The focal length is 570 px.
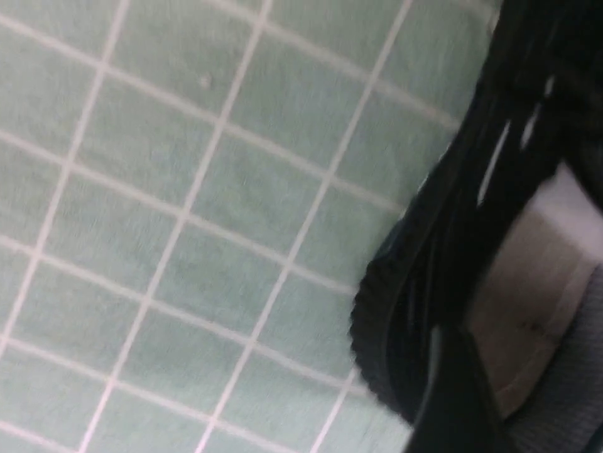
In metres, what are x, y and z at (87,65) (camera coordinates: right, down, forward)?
(-0.094, -0.071, 0.258)

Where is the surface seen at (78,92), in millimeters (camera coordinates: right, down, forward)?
(-99, -60, 261)

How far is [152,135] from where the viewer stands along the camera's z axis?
0.27 m

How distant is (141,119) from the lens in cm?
26.3

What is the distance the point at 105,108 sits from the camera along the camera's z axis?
263 millimetres

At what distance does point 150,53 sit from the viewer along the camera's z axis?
256 mm

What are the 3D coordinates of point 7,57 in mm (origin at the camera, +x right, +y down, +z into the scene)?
(-128, -74, 258)

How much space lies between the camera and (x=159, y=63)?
0.26m

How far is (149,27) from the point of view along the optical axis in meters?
0.25

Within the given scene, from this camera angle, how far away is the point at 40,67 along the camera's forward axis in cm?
25.9

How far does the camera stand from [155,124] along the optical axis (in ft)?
0.86

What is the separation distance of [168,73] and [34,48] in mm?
58

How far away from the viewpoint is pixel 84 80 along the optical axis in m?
0.26
